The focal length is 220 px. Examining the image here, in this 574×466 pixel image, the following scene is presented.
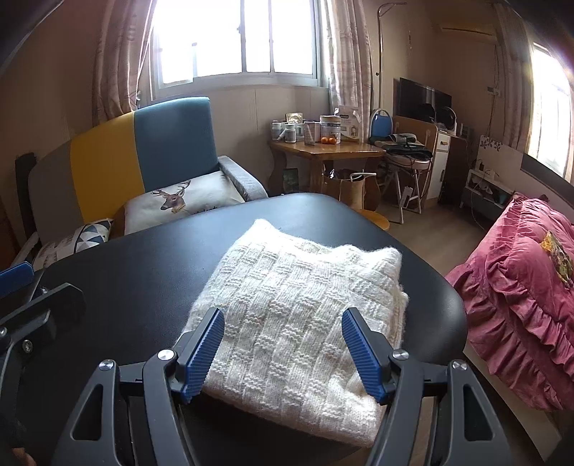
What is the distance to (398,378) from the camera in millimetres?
62

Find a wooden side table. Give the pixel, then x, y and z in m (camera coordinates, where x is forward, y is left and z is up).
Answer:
(323, 151), at (0.987, -0.195, 0.477)

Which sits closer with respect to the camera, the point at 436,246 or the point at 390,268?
the point at 390,268

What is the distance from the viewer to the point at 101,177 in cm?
71.5

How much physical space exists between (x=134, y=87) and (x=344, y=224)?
116.6 centimetres

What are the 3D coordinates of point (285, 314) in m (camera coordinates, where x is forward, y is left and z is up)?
(0.175, -0.002, -0.053)

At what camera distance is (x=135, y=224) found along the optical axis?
0.72m

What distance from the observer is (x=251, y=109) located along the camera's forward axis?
3.700ft

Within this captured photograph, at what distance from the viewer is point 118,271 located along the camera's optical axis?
38.2cm

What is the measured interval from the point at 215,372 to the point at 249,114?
1.35m

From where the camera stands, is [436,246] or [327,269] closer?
[327,269]

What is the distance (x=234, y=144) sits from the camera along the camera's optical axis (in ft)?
3.94

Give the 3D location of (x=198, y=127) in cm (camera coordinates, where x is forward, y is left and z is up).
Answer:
(85.6, 38.5, 56.2)

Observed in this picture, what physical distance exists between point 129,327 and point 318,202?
0.53 metres

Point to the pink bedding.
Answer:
(530,305)

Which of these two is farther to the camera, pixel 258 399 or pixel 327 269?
pixel 327 269

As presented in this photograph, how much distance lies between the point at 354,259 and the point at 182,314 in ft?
0.86

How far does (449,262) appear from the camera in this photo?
1195mm

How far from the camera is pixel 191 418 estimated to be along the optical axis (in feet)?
0.60
